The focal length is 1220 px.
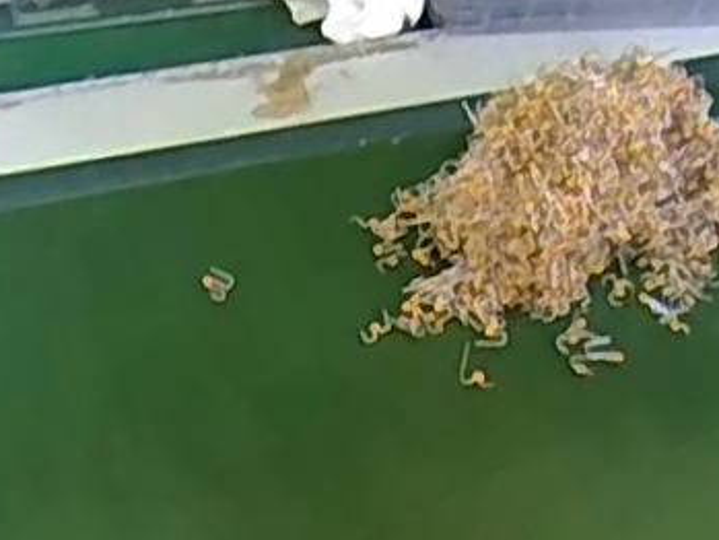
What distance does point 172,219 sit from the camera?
0.44 meters

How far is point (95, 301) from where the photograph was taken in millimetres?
411

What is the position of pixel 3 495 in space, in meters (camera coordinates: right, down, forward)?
(-0.106, 0.067, 0.360)

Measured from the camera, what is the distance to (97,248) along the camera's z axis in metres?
0.43

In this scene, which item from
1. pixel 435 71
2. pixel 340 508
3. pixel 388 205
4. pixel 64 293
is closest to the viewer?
pixel 340 508

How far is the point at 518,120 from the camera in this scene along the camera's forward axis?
441 mm

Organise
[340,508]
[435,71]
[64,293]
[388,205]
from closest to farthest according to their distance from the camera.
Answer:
[340,508]
[64,293]
[388,205]
[435,71]

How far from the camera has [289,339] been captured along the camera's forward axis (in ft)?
1.36

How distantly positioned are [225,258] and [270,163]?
0.06 m

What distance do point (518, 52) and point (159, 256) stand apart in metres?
0.21

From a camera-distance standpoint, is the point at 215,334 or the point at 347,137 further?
the point at 347,137

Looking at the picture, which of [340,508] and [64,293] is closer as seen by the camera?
[340,508]

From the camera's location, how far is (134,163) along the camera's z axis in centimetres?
46.6

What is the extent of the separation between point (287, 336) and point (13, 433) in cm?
9.6

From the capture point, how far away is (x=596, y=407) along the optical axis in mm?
406

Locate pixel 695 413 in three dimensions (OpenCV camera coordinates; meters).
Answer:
(0.112, 0.048, 0.409)

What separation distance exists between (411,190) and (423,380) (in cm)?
8.8

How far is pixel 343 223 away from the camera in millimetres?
454

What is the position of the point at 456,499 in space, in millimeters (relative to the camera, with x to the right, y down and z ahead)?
(30, 71, 375)

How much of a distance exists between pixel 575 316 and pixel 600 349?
0.052 feet

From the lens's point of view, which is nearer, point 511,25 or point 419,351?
point 419,351

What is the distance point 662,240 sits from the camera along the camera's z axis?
0.46 metres

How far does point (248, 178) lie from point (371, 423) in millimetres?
120
